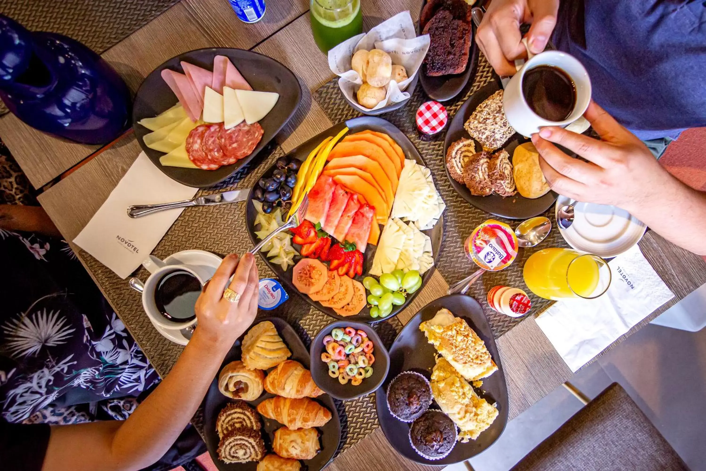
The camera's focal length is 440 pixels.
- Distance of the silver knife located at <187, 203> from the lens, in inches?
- 27.6 inches
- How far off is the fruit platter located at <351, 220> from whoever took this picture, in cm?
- 70.1 centimetres
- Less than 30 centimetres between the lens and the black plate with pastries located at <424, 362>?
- no
